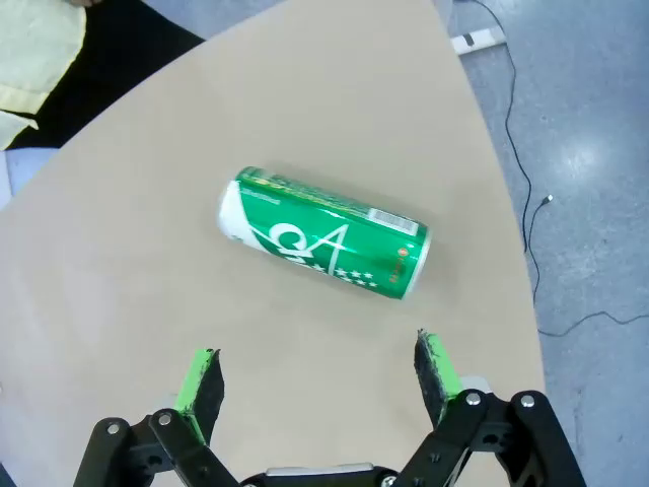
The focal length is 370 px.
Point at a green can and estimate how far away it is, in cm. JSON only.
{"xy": [325, 247], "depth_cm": 21.5}
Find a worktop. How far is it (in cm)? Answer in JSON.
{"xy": [133, 305], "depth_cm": 32.8}
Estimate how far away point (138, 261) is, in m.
0.32
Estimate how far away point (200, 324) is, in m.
0.31
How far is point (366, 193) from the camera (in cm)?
26.2
